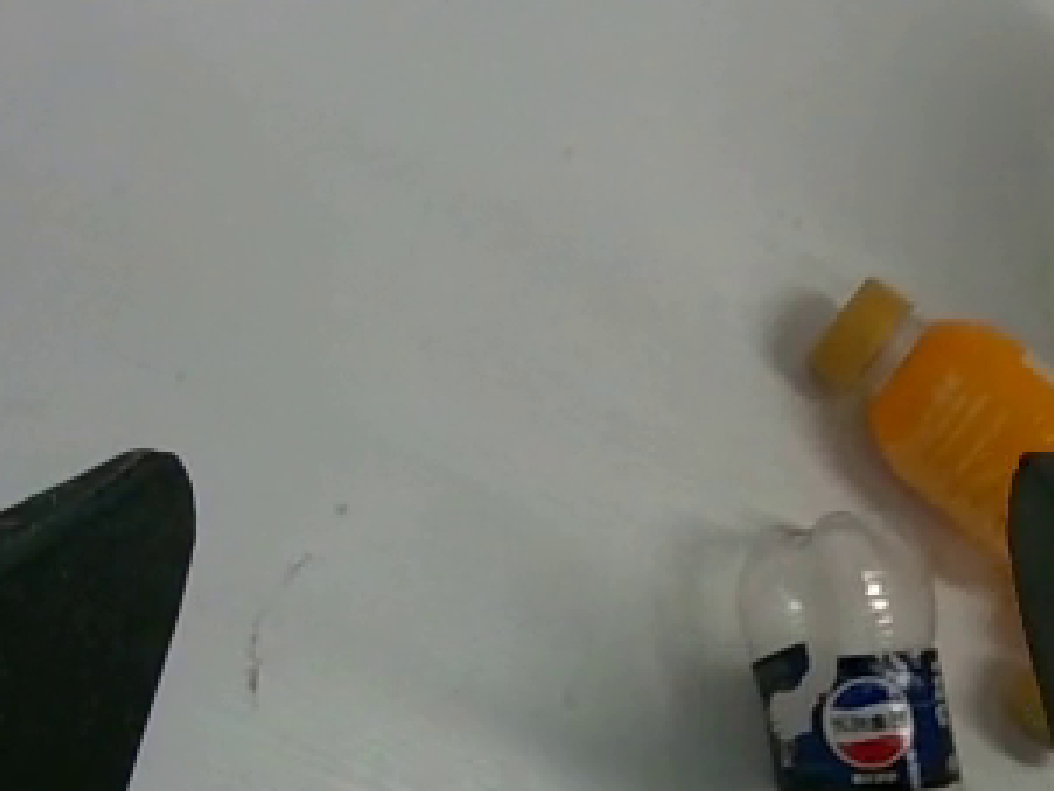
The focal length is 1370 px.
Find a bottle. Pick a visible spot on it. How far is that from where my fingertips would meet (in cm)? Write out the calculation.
Where the fingertips would meet: at (596, 481), depth ≈ 14.9 cm
Bottle: at (838, 607), depth ≈ 41.0 cm
Forward = object depth − fingertip depth = 41.0 − 14.9 = 26.1 cm
Right of the fingertips ≈ 6.2 cm
Down from the fingertips ≈ 6.6 cm
Distance = √(forward² + right² + down²) = √(26.1² + 6.2² + 6.6²) = 27.6 cm
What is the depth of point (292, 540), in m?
0.40
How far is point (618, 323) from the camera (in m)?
0.47
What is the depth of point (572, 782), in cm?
41.4
